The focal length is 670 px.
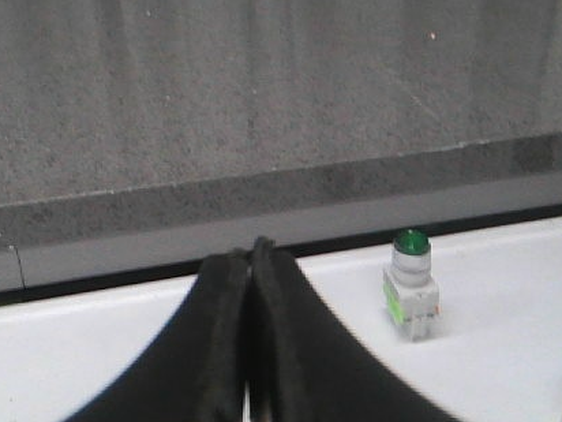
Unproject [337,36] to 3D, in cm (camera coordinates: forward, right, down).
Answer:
(80.1, 6.9, -21.2)

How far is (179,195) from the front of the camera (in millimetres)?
526

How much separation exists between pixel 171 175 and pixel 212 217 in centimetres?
4.9

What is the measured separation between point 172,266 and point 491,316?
261 mm

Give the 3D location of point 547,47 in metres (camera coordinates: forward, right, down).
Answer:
(0.762, 0.301, -0.186)

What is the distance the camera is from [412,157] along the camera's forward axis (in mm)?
563

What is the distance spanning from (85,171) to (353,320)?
244 mm

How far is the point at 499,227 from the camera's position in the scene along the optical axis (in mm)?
640

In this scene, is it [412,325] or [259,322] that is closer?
[259,322]

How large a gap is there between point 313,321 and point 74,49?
740mm

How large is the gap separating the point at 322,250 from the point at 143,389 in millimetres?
537

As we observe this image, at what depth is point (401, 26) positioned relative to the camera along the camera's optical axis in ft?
2.718

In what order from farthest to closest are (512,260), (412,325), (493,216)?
(493,216) → (512,260) → (412,325)

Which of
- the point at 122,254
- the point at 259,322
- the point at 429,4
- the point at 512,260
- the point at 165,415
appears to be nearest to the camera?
the point at 165,415

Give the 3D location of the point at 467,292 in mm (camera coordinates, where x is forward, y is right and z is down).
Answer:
(565, 151, 65)

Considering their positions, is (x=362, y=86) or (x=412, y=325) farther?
(x=362, y=86)

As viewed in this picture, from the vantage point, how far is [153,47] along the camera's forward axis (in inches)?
30.37

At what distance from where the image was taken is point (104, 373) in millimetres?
490

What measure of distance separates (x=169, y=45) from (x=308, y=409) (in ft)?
2.455

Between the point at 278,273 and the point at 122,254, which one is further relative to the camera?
the point at 122,254

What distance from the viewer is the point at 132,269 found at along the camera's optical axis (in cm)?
57.1

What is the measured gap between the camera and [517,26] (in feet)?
2.693

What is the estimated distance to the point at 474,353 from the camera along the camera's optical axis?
0.511 meters
